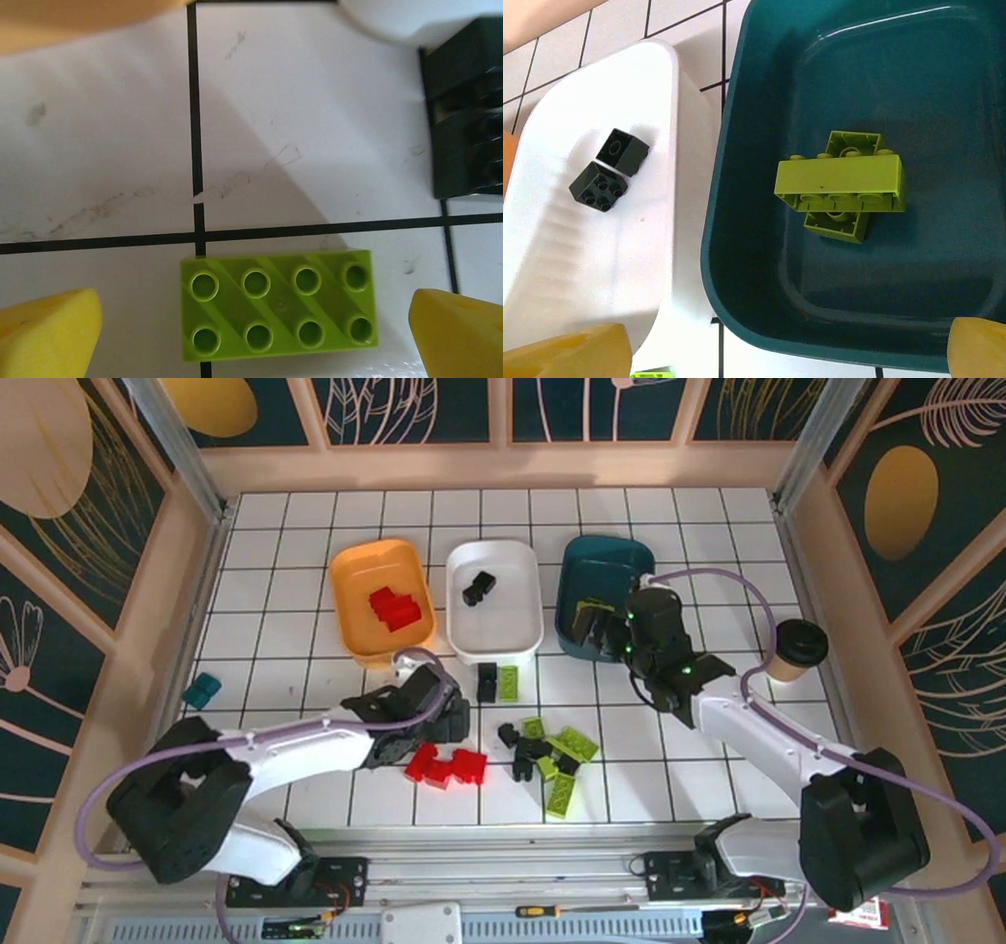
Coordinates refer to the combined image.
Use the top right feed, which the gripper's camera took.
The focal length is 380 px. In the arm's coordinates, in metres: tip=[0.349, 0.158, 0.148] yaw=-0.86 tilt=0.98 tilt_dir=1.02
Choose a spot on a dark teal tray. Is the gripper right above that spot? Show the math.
Dark teal tray: pixel (750, 284)
Where the gripper would land: (860, 357)
Error right in the picture ≈ -0.066 m
Error up in the picture ≈ 0.043 m
Picture right, in the arm's axes = (cos(yaw), sin(yaw)) = (cos(-0.86), sin(-0.86)) = (0.652, -0.758)
Picture up, in the arm's axes = (-sin(yaw), cos(yaw)) = (0.758, 0.652)
Move = error right · picture right + error up · picture up = -0.066 · (0.652, -0.758) + 0.043 · (0.758, 0.652) = (-0.010, 0.078) m
Goal = tip + move = (0.349, 0.158) + (-0.010, 0.078) = (0.339, 0.236) m
Length of the move = √((-0.010)² + 0.078²) = 0.079 m
Lined up (within 0.02 m)? 0.079 ≥ 0.02, so no
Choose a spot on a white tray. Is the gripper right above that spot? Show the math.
White tray: pixel (575, 275)
Where the gripper would land: (860, 357)
Error right in the picture ≈ -0.245 m
Error up in the picture ≈ 0.075 m
Picture right, in the arm's axes = (cos(yaw), sin(yaw)) = (cos(-0.86), sin(-0.86)) = (0.652, -0.758)
Picture up, in the arm's axes = (-sin(yaw), cos(yaw)) = (0.758, 0.652)
Move = error right · picture right + error up · picture up = -0.245 · (0.652, -0.758) + 0.075 · (0.758, 0.652) = (-0.103, 0.235) m
Goal = tip + move = (0.349, 0.158) + (-0.103, 0.235) = (0.246, 0.393) m
Length of the move = √((-0.103)² + 0.235²) = 0.257 m
Lined up (within 0.02 m)? 0.257 ≥ 0.02, so no
